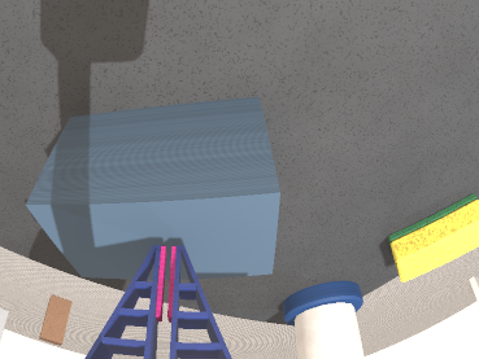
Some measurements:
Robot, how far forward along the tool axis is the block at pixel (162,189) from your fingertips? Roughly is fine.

1 cm more.

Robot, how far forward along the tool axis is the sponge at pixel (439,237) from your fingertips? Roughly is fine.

4 cm more.

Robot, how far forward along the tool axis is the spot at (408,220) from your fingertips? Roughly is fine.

6 cm more.

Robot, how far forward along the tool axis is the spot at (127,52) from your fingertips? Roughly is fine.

7 cm more.

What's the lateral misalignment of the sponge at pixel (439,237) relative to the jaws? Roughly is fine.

About 21 cm right.

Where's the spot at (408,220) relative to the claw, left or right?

It's right for the spot at (408,220).

